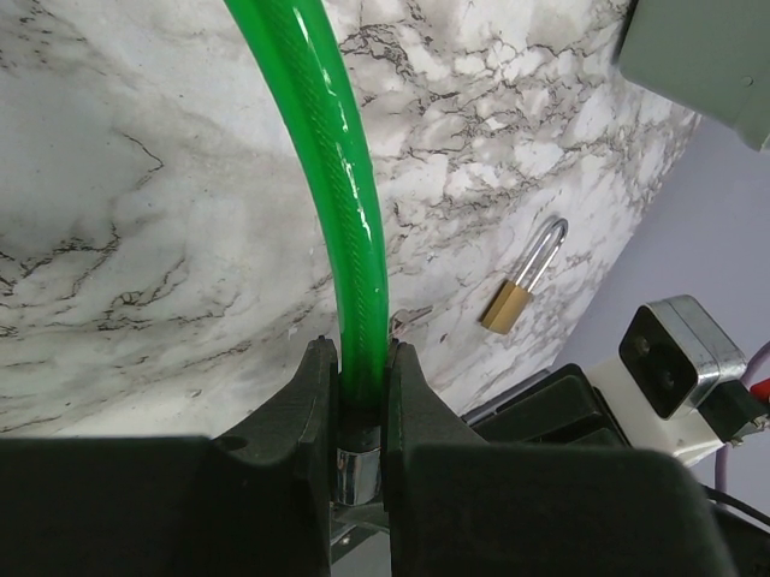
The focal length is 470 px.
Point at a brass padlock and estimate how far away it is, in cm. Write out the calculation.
Location: (514, 295)
Edges: (492, 330), (561, 219)
Span in the image = sqrt((561 - 492)^2 + (330 - 219)^2) = 131 px
Physical span ≈ 11.2 cm
Distance = focal length * physical span / span in the image = 470 * 11.2 / 131 = 40.2 cm
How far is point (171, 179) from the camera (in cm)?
14.4
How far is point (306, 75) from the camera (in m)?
0.073
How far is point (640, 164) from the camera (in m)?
0.518
